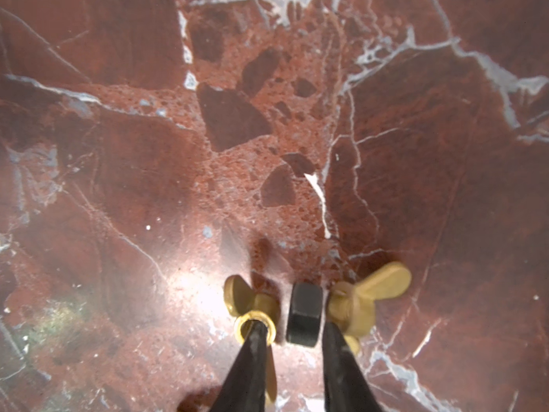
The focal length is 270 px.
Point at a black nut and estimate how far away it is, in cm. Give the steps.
Pixel: (305, 318)
Endpoints: (289, 312), (321, 317)
Apparent size = √((321 - 289)² + (317 - 312)²) = 32 px
Real size ≈ 1.2 cm
Distance from the camera = focal length × real size / apparent size = 270 × 1.2 / 32 = 10.1 cm
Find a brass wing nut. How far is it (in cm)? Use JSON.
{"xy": [368, 288], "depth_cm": 10.5}
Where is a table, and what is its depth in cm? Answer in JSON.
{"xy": [454, 149], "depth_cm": 10.2}
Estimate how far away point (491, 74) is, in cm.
9.7
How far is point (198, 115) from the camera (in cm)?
10.9
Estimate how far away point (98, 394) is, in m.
0.134
